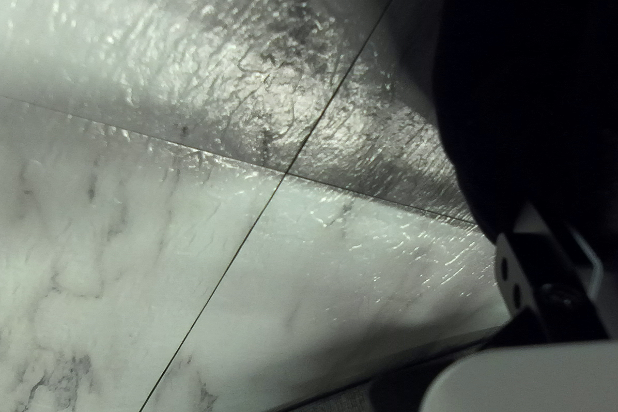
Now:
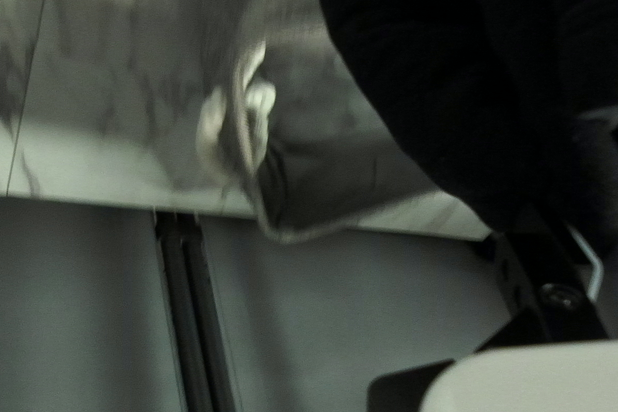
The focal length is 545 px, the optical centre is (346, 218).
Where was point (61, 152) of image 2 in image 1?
out of view
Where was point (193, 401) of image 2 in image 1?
out of view
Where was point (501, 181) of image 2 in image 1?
moved
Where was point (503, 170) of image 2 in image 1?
moved
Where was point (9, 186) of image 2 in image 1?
out of view
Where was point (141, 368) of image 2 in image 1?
out of view
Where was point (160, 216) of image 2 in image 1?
out of view
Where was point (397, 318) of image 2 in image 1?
out of view
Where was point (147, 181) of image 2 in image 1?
out of view
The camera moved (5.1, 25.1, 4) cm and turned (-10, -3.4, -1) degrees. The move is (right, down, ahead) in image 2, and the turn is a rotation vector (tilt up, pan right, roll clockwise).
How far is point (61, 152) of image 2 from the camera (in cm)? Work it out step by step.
Match in image 1: out of view, so can't triangulate
Estimated depth ~ 45.4 cm
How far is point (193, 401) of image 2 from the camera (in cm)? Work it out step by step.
Match in image 1: out of view, so can't triangulate
Estimated depth ~ 45.7 cm
